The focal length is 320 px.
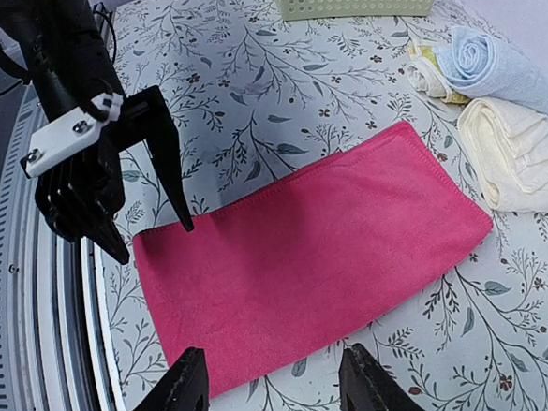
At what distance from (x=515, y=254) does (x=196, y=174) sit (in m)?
0.339

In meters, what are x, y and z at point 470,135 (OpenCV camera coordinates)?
(0.228, -0.080, 0.315)

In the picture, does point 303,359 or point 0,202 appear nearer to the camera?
point 303,359

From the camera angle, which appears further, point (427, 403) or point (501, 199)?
point (501, 199)

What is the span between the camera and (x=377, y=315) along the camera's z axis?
236 millimetres

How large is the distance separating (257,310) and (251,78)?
0.920 feet

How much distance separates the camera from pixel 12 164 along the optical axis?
34.3 centimetres

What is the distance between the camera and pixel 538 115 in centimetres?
29.0

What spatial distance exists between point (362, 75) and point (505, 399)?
0.396 m

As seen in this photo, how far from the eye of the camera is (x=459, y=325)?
23.4 cm

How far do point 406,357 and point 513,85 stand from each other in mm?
300

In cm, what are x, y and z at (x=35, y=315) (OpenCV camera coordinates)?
(-24.3, 11.5, 25.0)

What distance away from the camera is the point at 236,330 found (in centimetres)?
23.6

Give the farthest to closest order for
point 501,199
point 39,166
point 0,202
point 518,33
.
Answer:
1. point 518,33
2. point 0,202
3. point 501,199
4. point 39,166

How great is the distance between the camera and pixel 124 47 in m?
0.445

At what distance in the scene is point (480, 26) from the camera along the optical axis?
447 mm

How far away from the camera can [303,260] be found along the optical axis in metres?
0.262

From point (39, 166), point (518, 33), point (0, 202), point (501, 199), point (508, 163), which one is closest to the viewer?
point (39, 166)

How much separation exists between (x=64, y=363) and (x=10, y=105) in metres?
0.455

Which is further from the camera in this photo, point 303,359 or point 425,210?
point 425,210

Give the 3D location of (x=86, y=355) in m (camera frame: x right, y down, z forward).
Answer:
(-0.183, 0.149, 0.253)

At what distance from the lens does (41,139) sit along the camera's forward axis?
0.113 m

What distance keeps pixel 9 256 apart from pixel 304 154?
35.7cm
